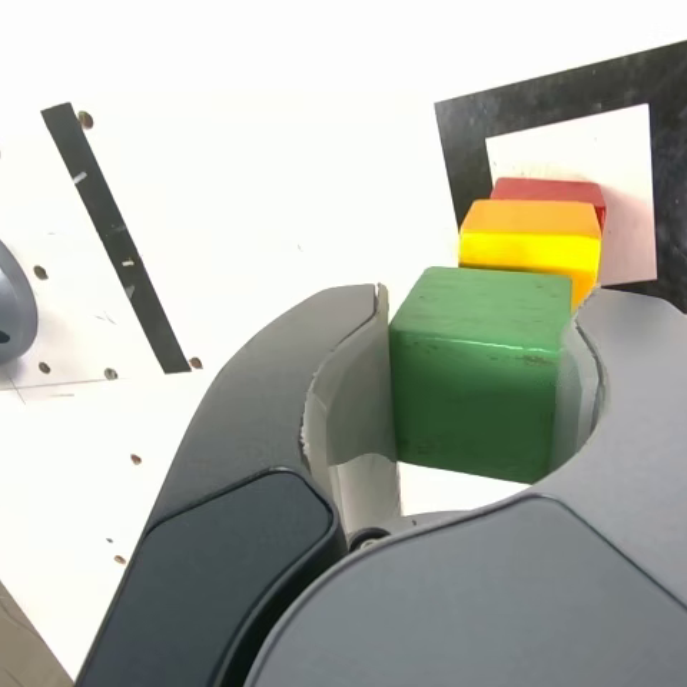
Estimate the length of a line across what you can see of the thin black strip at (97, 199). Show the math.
Real size ≈ 14.9 cm
Edges: (54, 107), (179, 371)
Size in the image = √((179 - 54)² + (371 - 107)²) = 292 px
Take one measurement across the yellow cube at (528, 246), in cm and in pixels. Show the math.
Real size ≈ 4.0 cm
Edges: (461, 235), (598, 258)
Size in the image = √((598 - 461)² + (258 - 235)²) = 139 px
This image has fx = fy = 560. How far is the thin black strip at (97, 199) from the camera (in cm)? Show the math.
Distance = focal length × real size / size in the image = 560 × 14.9 / 292 = 28.6 cm
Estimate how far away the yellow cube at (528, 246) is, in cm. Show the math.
Distance = focal length × real size / size in the image = 560 × 4.0 / 139 = 16.1 cm
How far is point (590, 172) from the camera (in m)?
0.222
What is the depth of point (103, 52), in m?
0.250
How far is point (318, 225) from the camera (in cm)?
26.2
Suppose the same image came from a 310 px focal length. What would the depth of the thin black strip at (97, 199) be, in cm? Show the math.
Distance = focal length × real size / size in the image = 310 × 14.9 / 292 = 15.8 cm
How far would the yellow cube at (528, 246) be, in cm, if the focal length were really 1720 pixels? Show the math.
Distance = focal length × real size / size in the image = 1720 × 4.0 / 139 = 49.5 cm
